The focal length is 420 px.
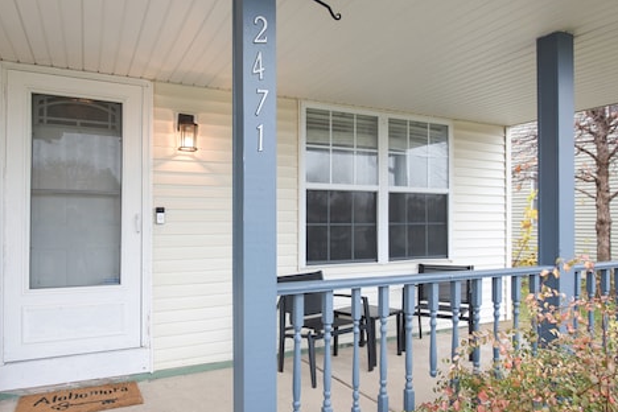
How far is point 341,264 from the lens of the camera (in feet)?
14.3

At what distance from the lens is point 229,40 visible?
279 cm

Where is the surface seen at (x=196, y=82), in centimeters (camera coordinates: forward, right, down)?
(361, -101, -109)

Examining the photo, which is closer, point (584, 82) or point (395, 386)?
point (395, 386)

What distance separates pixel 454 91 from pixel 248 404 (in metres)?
3.56

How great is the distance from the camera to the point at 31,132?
302cm

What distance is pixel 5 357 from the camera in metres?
2.85

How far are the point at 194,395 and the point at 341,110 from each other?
307cm

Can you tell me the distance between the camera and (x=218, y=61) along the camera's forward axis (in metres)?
3.15

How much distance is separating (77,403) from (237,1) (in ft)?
9.22

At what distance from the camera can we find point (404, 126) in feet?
16.2

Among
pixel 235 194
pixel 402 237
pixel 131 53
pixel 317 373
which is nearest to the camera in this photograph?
pixel 235 194

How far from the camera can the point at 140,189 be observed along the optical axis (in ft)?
11.1

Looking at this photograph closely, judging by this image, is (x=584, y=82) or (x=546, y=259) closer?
(x=546, y=259)

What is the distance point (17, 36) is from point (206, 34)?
4.06 ft

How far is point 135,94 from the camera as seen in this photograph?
3.40 meters

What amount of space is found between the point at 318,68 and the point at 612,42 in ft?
6.76

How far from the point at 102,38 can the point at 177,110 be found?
0.98 meters

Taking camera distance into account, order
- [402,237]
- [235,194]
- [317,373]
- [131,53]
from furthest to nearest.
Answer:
[402,237] > [317,373] > [131,53] > [235,194]

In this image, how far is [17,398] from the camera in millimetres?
2814

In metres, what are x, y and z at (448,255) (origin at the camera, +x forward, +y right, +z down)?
(5.20, 1.65, 0.60)

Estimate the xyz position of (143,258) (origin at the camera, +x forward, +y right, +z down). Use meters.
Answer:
(3.36, -1.40, 0.44)
